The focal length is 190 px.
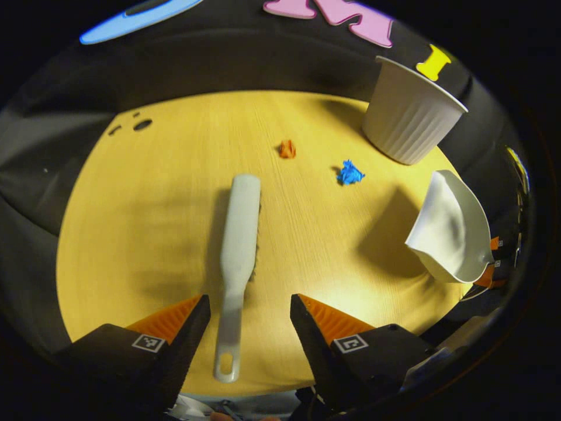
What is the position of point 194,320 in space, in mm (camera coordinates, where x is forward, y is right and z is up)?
(89, -50, -79)

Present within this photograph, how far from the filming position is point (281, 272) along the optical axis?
0.742 feet

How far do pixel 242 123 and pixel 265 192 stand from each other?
0.21 m

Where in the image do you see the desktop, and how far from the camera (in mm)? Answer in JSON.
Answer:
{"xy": [153, 234], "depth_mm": 220}

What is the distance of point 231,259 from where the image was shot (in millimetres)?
168

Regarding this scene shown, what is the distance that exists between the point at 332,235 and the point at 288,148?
189 mm

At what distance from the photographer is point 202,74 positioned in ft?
1.02

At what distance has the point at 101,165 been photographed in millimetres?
263

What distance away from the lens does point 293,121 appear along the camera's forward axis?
15.29 inches

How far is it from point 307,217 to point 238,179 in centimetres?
11.5

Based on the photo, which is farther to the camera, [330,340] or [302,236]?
[302,236]

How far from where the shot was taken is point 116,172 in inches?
10.22

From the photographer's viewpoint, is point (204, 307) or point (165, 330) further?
point (204, 307)

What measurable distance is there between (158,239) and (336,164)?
332mm

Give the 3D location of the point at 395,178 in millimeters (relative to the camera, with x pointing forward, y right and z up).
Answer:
(346, 253, 78)

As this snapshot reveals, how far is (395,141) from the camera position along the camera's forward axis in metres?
0.33

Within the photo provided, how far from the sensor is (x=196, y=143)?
0.32 metres

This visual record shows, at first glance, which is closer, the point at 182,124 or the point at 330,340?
the point at 330,340
